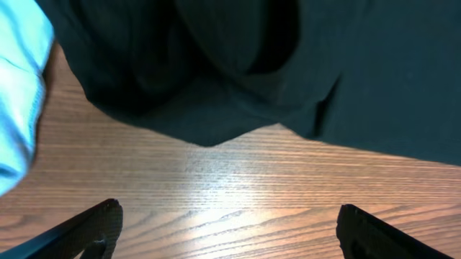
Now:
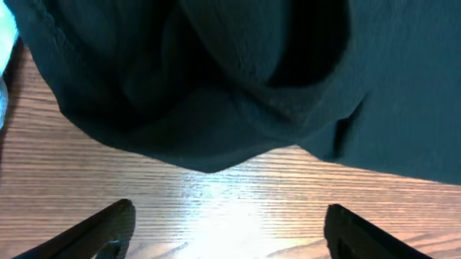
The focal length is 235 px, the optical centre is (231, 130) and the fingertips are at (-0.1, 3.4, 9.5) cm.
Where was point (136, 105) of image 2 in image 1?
[147, 94]
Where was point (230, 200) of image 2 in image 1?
[227, 174]
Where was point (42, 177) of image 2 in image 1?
[70, 155]
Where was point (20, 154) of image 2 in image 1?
[53, 136]
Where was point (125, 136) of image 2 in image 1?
[138, 118]
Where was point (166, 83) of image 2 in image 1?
[170, 75]
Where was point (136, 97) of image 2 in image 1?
[147, 86]
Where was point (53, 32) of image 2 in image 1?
[82, 36]
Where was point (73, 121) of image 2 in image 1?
[96, 107]
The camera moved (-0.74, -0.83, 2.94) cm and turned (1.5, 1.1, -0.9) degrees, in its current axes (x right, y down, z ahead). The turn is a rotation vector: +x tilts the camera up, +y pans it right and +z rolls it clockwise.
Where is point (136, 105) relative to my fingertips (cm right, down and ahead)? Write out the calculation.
In image 1: (147, 94)
Lens distortion: small
Without the rotation = (147, 94) rotated by (-1.5, -1.1, 0.9) degrees = (143, 99)
Disparity in x = 143 - 136 = 7 px, too small to triangulate
Estimated depth ≈ 13.3 cm
Right of the camera = (x - centre x) · depth / focal length = (136 - 231) · 13.3 / 235 = -5.4 cm
Down from the camera = (y - centre y) · depth / focal length = (105 - 130) · 13.3 / 235 = -1.4 cm
From the fingertips = (right, down, depth) - fingertips = (-5.4, -1.4, 13.3) - (-0.1, 3.4, 9.5) = (-5.3, -4.8, 3.8) cm
Would the fingertips close on that exact spot? no
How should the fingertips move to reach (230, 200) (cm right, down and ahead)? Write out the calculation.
In image 1: (227, 174)
Lens distortion: small
Without the rotation = (227, 174) rotated by (-1.5, -1.1, 0.9) degrees = (222, 180)
Disparity in y = 180 - 200 = -20 px
Pixels from centre = 180 - 130 = 50 px
Depth = (focal length · move down - pixels from centre · move ahead) / disparity = (235 · (-0.83) - 50 · 2.94) / (-20) = (-195.05 - 147) / (-20) = -342.05 / (-20) = 17.1 cm
Right of the camera = (x - centre x) · depth / focal length = (230 - 231) · 17.1 / 235 = -0.1 cm
Down from the camera = (y - centre y) · depth / focal length = (200 - 130) · 17.1 / 235 = 5.1 cm
From the fingertips = (right, down, depth) - fingertips = (-0.1, 5.1, 17.1) - (-0.1, 3.4, 9.5) = (0.0, 1.7, 7.6) cm
Would the fingertips close on that exact spot? no
